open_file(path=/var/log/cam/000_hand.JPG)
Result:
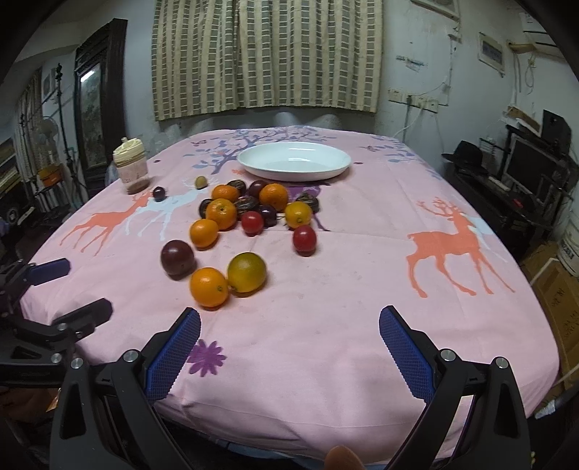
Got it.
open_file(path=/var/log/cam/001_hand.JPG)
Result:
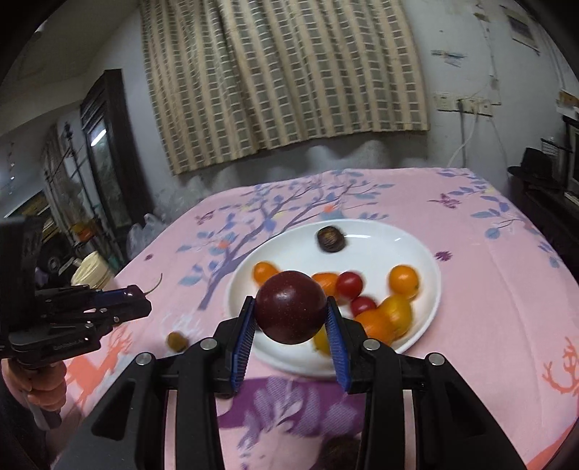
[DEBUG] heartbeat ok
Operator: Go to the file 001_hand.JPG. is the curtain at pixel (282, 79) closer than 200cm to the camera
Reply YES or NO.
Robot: YES.
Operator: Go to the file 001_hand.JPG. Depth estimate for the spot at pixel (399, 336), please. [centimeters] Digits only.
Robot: 17
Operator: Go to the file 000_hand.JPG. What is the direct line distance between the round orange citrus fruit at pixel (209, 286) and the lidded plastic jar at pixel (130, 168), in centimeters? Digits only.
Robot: 41
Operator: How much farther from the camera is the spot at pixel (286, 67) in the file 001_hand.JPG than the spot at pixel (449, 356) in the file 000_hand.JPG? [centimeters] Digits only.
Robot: 72
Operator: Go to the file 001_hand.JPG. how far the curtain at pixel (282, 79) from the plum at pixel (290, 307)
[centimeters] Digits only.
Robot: 100
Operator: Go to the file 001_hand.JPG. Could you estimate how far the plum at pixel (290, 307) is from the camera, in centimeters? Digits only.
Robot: 10
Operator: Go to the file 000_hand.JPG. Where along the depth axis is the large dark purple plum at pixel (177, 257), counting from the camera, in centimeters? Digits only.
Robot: 22
